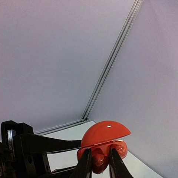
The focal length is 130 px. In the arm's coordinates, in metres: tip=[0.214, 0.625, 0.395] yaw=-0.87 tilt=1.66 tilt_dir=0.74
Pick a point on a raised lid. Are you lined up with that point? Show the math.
Raised lid: pixel (105, 134)
Spot straight below the gripper: (100, 153)
Error right in the picture ~ -0.003 m
Error up in the picture ~ 0.006 m
Picture right, in the arm's axes = (cos(yaw), sin(yaw)) = (cos(-0.87), sin(-0.87)) = (0.645, -0.764)
Picture up, in the arm's axes = (-sin(yaw), cos(yaw)) = (0.764, 0.645)
Move = error right * picture right + error up * picture up = -0.003 * (0.645, -0.764) + 0.006 * (0.764, 0.645) = (0.003, 0.006) m
Goal = tip + move = (0.214, 0.625) + (0.003, 0.006) = (0.217, 0.631) m
Length of the move = sqrt(0.003**2 + 0.006**2) = 0.007 m
Lined up (within 0.02 m)? 0.007 < 0.02, so yes
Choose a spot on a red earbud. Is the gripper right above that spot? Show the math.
Red earbud: pixel (100, 163)
Spot straight below the gripper: (100, 153)
Error right in the picture ~ 0.000 m
Error up in the picture ~ -0.011 m
Picture right, in the arm's axes = (cos(yaw), sin(yaw)) = (cos(-0.87), sin(-0.87)) = (0.645, -0.764)
Picture up, in the arm's axes = (-sin(yaw), cos(yaw)) = (0.764, 0.645)
Move = error right * picture right + error up * picture up = 0.000 * (0.645, -0.764) + (-0.011) * (0.764, 0.645) = (-0.008, -0.007) m
Goal = tip + move = (0.214, 0.625) + (-0.008, -0.007) = (0.206, 0.618) m
Length of the move = sqrt((-0.008)**2 + (-0.007)**2) = 0.011 m
Lined up (within 0.02 m)? 0.011 < 0.02, so yes
